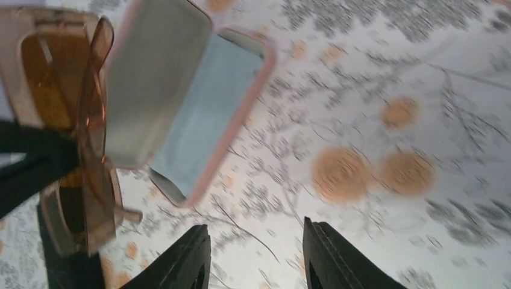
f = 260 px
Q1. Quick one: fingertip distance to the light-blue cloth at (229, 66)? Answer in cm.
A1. 18.8

